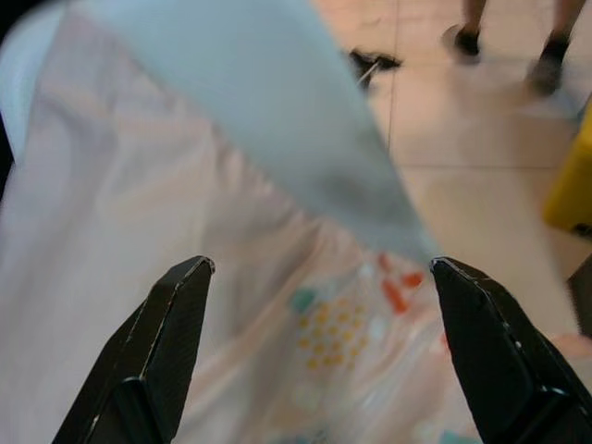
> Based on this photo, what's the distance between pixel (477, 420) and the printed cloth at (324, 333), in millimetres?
246 mm
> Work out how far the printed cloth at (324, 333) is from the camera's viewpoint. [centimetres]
Looks like 32.5 cm.
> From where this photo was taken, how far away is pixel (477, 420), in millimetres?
85 mm.
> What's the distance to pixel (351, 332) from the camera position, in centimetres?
Looks like 32.9 cm.
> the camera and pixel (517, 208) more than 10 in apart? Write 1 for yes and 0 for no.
1
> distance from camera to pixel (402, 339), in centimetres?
Somewhere near 33.4 cm.
